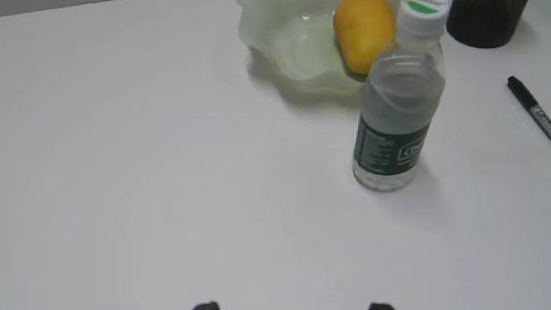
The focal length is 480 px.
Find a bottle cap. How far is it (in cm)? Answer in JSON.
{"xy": [422, 15], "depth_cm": 31.0}
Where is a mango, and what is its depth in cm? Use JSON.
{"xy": [363, 17], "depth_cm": 50.7}
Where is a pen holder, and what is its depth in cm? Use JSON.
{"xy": [483, 20], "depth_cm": 53.6}
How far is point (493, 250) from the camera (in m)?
0.402
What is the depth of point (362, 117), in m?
0.392
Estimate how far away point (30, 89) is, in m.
0.518
